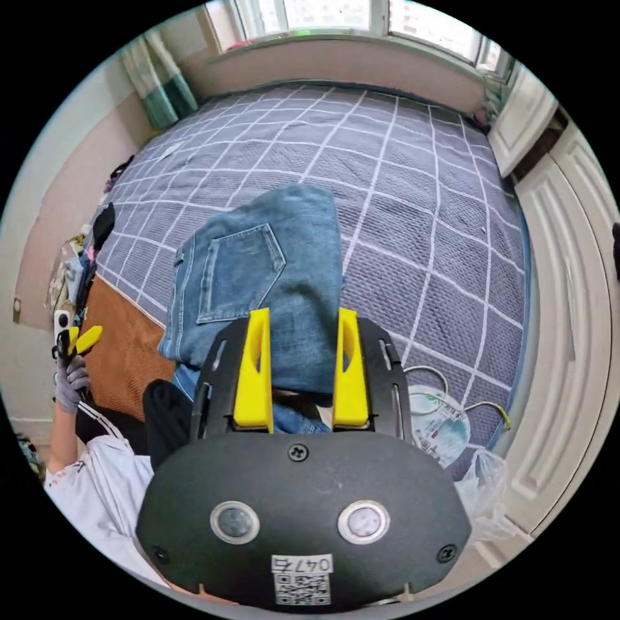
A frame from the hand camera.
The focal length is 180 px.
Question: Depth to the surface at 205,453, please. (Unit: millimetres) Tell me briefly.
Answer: Roughly 41 mm.

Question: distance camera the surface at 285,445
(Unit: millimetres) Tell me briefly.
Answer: 46 mm from the camera.

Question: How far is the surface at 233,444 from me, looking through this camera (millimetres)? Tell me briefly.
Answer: Around 45 mm.

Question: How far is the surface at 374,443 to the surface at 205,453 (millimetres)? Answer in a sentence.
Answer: The distance is about 53 mm.

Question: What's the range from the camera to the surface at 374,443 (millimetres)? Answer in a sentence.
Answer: It's about 46 mm away.

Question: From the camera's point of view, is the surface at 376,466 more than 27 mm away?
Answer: yep

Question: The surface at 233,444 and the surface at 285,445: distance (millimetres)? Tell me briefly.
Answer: Around 16 mm.

